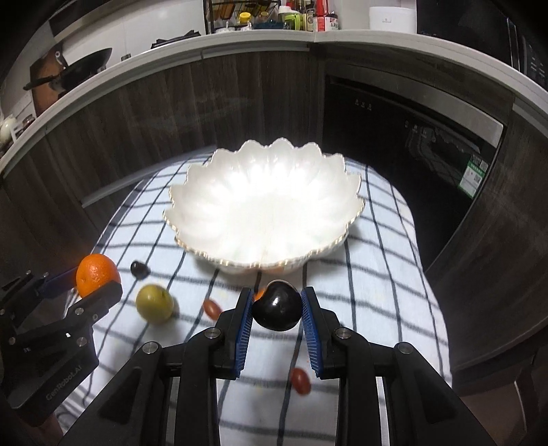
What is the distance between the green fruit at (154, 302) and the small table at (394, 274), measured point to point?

11.6 inches

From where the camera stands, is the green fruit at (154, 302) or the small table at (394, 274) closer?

The green fruit

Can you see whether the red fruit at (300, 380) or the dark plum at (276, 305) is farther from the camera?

The red fruit

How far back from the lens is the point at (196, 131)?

23.6 inches

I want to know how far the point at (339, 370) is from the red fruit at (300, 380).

5.4 inches

